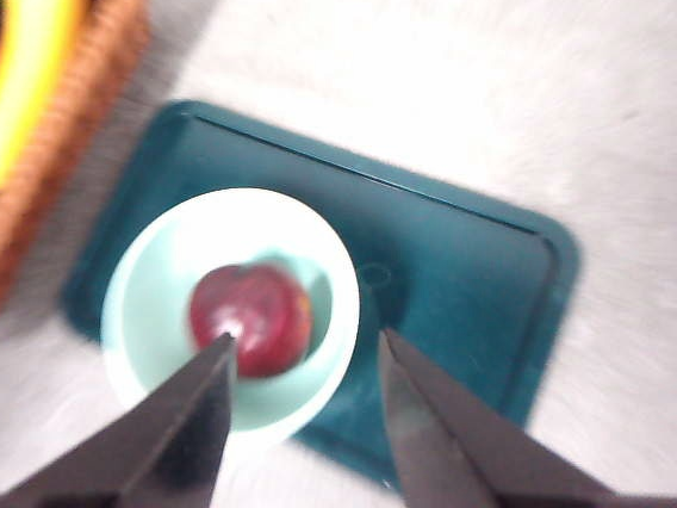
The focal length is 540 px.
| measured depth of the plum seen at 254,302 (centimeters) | 24.7 |
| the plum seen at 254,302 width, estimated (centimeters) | 5.9 |
